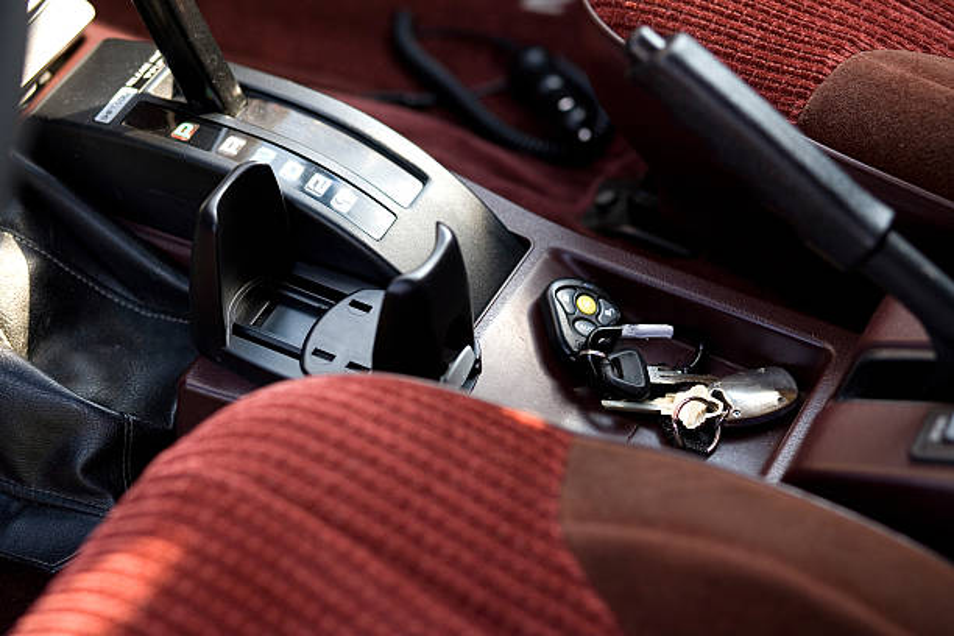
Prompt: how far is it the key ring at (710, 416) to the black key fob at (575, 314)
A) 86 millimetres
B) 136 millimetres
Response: A)

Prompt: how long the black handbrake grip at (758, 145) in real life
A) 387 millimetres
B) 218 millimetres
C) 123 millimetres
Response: C)

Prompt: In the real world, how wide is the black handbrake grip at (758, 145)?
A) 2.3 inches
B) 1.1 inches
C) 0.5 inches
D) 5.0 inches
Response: B)

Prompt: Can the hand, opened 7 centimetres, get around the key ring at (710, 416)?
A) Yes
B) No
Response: A)

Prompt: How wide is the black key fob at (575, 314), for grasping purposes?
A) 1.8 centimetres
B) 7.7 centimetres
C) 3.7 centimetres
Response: C)

